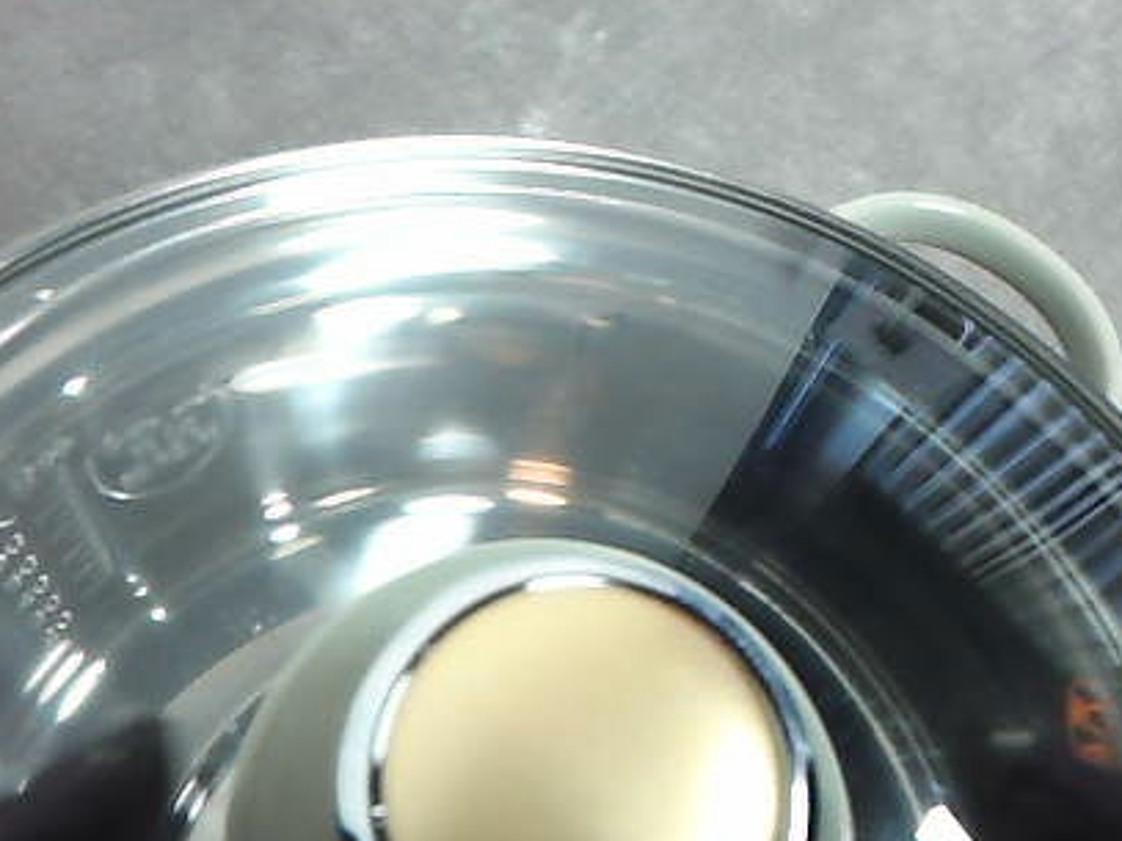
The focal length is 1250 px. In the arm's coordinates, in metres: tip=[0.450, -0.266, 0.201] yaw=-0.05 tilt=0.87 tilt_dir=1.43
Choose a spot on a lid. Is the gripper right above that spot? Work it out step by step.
Lid: at (75, 519)
Going straight down, the gripper lands at: (562, 748)
Error right in the picture ≈ -0.074 m
Error up in the picture ≈ 0.055 m
Picture right, in the arm's axes = (cos(yaw), sin(yaw)) = (cos(-0.05), sin(-0.05)) = (0.999, -0.050)
Picture up, in the arm's axes = (-sin(yaw), cos(yaw)) = (0.050, 0.999)
Move = error right * picture right + error up * picture up = -0.074 * (0.999, -0.050) + 0.055 * (0.050, 0.999) = (-0.071, 0.059) m
New position = tip + move = (0.450, -0.266) + (-0.071, 0.059) = (0.379, -0.207) m
Length of the move = sqrt((-0.071)^2 + 0.059^2) = 0.092 m
Lined up (within 0.02 m)? 0.092 >= 0.02, so no
